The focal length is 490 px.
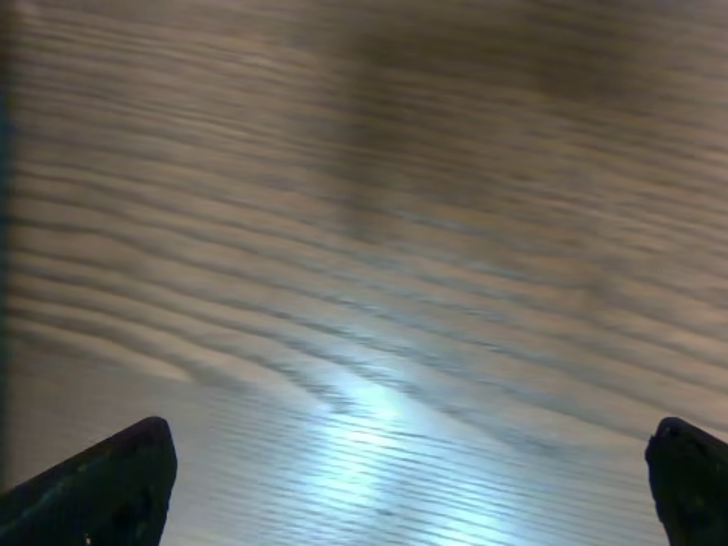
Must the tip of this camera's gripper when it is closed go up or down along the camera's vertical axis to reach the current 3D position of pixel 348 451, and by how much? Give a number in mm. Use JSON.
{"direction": "down", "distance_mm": 42}

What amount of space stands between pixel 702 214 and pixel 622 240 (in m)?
0.031

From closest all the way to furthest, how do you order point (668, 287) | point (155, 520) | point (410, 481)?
1. point (155, 520)
2. point (668, 287)
3. point (410, 481)

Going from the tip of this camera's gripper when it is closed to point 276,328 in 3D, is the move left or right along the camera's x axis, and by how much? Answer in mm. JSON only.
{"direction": "left", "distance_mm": 43}

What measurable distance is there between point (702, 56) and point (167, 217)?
0.218m

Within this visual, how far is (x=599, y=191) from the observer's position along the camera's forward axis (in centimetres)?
18.2

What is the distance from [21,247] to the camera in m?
0.224

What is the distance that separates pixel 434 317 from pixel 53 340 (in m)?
0.167

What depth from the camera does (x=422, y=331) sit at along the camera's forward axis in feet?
0.654

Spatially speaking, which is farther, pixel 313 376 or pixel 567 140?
pixel 313 376

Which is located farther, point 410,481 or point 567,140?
point 410,481

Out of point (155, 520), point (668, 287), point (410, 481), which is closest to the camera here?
point (155, 520)

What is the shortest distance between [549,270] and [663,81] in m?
0.082

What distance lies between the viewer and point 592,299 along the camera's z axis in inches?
7.35

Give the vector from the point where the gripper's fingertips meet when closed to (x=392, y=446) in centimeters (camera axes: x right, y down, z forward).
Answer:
(0.5, 3.9, 11.2)

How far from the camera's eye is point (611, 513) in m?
0.195

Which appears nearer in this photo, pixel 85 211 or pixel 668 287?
pixel 668 287

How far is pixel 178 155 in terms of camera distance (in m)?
0.208

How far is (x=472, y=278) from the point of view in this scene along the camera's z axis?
19.4 cm

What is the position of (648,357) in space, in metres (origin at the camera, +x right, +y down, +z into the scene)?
(0.113, 0.033, 0.186)

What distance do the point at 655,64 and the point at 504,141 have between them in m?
0.062

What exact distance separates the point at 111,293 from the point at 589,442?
0.689 feet

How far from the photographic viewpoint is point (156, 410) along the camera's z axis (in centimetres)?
22.3

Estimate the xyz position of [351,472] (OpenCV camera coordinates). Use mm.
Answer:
(-5, 85, 211)

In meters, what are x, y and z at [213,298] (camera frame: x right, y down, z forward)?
(-0.063, 0.011, 0.212)

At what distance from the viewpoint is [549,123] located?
182mm

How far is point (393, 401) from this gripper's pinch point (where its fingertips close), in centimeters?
11.2
